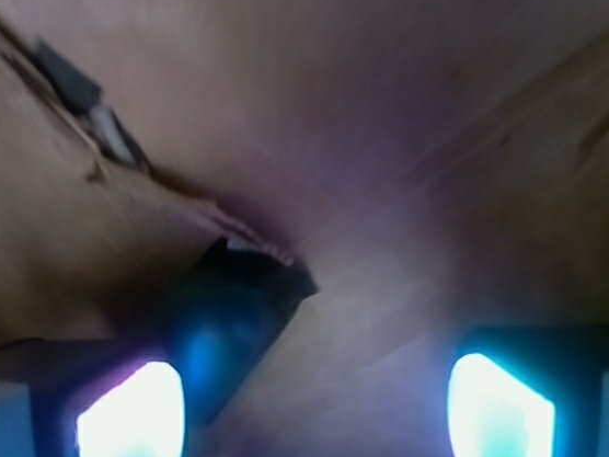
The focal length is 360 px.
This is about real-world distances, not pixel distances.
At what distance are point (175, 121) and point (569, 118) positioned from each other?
7.5cm

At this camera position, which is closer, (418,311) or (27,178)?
(27,178)

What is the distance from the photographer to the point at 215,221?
0.251ft

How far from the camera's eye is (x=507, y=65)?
0.205ft

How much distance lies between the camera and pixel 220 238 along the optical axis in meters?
0.08

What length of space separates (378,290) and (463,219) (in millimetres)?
26

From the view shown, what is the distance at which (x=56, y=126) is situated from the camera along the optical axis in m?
0.07

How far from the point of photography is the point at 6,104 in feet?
0.20

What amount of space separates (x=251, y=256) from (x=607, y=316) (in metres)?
0.10

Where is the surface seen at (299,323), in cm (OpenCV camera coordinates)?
(-0.1, 2.5, 9.3)

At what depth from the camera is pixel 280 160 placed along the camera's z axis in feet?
0.23

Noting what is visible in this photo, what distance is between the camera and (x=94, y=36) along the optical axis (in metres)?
0.06

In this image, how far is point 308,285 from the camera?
87 mm

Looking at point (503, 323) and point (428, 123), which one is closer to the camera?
point (428, 123)

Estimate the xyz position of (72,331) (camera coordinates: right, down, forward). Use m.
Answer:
(-0.062, 0.028, 0.093)

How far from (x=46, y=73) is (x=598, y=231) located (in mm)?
120

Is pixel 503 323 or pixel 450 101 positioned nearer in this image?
pixel 450 101

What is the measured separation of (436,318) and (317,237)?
40 millimetres

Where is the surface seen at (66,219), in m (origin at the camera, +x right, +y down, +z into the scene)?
(-0.052, -0.002, 0.076)

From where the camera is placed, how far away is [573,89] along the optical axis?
0.06 meters

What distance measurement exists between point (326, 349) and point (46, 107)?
8.4cm
